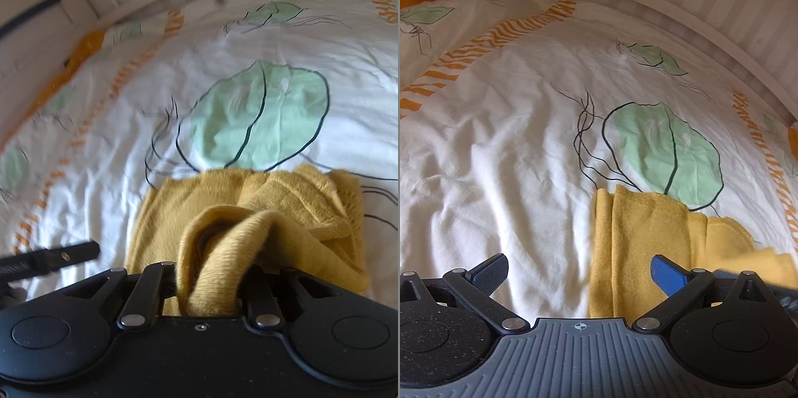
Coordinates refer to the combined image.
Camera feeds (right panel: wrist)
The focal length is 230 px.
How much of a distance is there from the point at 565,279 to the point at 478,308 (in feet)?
0.420

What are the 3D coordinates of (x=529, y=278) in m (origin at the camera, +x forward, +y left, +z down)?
(0.170, 0.055, 0.064)

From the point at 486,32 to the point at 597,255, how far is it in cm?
56.4

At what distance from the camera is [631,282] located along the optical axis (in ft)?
0.658

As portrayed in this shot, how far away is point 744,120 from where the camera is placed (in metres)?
0.701

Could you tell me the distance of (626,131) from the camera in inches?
13.66

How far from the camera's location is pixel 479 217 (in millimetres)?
181

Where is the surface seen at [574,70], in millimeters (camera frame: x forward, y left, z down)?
(407, 45, -259)

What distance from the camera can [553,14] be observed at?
2.100 feet

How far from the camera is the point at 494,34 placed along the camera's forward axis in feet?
1.301

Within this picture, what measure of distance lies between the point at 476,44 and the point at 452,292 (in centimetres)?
51.1

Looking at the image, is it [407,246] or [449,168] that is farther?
[449,168]

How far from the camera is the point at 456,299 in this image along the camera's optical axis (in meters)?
0.066

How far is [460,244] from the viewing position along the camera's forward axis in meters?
0.162

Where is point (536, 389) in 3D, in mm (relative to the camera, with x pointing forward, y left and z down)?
(34, 12, 40)

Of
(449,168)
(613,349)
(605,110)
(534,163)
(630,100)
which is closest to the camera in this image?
(613,349)

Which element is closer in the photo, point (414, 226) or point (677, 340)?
point (677, 340)

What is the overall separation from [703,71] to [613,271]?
93.2 centimetres

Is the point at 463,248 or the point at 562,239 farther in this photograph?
the point at 562,239

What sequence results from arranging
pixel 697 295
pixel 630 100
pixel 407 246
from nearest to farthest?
1. pixel 697 295
2. pixel 407 246
3. pixel 630 100

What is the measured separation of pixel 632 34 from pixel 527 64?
0.621m

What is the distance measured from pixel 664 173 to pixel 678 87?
15.14 inches

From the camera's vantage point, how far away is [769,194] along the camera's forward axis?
17.22 inches
